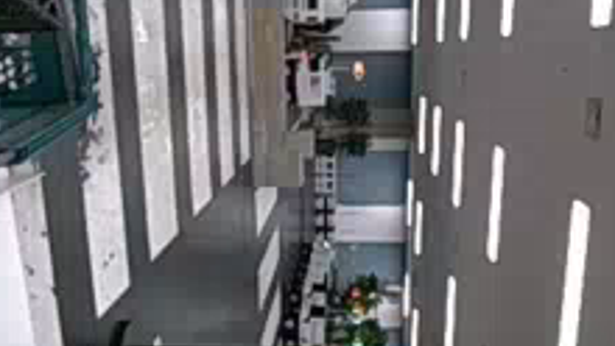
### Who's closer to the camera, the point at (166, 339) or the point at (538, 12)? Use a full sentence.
Of the point at (166, 339) and the point at (538, 12), the camera is closer to the point at (166, 339).

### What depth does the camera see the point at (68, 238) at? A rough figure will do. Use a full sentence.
Seen from the camera, the point at (68, 238) lies at a depth of 2.4 m.

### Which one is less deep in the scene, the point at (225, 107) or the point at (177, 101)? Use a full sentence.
The nearer to the camera, of the point at (225, 107) and the point at (177, 101), is the point at (177, 101).

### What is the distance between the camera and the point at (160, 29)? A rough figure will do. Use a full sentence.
The camera sees the point at (160, 29) at a depth of 3.5 m.

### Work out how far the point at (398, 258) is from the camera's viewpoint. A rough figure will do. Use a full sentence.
The distance from the camera to the point at (398, 258) comes out to 12.0 m.

